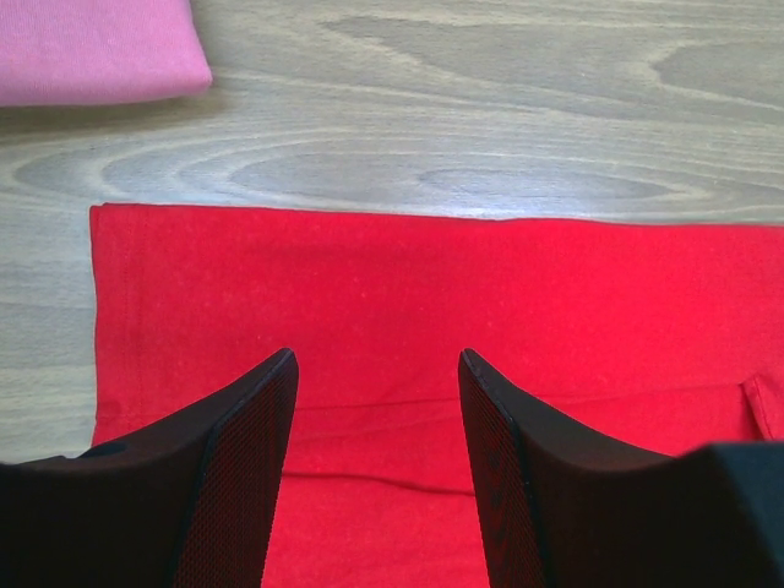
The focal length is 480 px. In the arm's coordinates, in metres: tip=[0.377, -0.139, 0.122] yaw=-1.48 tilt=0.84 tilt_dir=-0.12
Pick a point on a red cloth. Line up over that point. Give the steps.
Red cloth: pixel (635, 327)
Spot straight below the gripper: (338, 324)
Error right in the image ≈ 0.177 m
Error up in the image ≈ -0.006 m
Image right, in the arm's axes = (cos(yaw), sin(yaw)) = (cos(-1.48), sin(-1.48)) = (0.091, -0.996)
Image up, in the arm's axes = (-sin(yaw), cos(yaw)) = (0.996, 0.091)
Move = error right * image right + error up * image up = 0.177 * (0.091, -0.996) + (-0.006) * (0.996, 0.091) = (0.010, -0.177) m
Target = tip + move = (0.377, -0.139) + (0.010, -0.177) = (0.387, -0.316) m
Length of the move = sqrt(0.010^2 + (-0.177)^2) = 0.177 m
Lined up before moving (within 0.02 m)? 0.177 >= 0.02, so no
